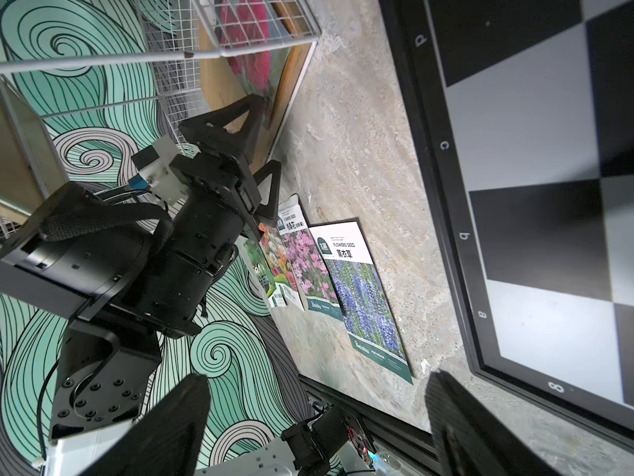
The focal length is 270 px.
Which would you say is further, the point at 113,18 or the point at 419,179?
the point at 113,18

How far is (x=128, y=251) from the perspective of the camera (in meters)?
0.196

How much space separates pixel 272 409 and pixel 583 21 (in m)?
0.914

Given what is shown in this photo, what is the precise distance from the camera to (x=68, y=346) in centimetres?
20.7

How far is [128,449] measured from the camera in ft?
0.206

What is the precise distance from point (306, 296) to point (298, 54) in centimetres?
31.8

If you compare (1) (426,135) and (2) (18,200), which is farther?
(2) (18,200)

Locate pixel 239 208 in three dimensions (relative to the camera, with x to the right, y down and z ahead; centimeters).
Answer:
(-7.6, -2.8, 26.0)

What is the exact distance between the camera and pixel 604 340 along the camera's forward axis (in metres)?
0.097

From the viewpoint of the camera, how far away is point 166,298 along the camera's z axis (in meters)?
0.220

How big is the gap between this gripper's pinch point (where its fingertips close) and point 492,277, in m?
0.091

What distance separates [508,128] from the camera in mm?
95

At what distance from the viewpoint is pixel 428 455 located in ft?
1.062

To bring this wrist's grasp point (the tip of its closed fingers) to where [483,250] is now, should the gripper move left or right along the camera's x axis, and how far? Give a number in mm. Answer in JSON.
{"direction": "right", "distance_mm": 75}

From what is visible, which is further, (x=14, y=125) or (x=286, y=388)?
(x=286, y=388)

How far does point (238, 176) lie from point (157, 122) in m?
0.620

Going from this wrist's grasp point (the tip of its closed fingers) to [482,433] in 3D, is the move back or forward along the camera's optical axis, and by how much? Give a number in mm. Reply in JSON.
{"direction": "back", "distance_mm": 25}

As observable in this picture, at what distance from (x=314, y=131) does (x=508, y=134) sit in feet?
0.574

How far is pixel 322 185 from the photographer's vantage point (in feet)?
0.887

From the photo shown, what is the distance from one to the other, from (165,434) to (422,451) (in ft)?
1.203

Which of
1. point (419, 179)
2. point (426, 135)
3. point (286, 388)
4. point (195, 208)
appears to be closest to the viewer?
point (426, 135)

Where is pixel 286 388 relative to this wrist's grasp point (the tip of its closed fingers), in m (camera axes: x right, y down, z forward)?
(-0.094, 0.381, 0.730)

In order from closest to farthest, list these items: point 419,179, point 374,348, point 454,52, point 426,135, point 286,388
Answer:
point 454,52 → point 426,135 → point 419,179 → point 374,348 → point 286,388

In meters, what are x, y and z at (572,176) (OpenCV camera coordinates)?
(0.081, -0.018, 0.086)

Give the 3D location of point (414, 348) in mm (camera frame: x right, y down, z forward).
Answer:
(95, 100, 263)

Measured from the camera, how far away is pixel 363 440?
47.1 centimetres

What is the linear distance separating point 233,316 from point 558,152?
848mm
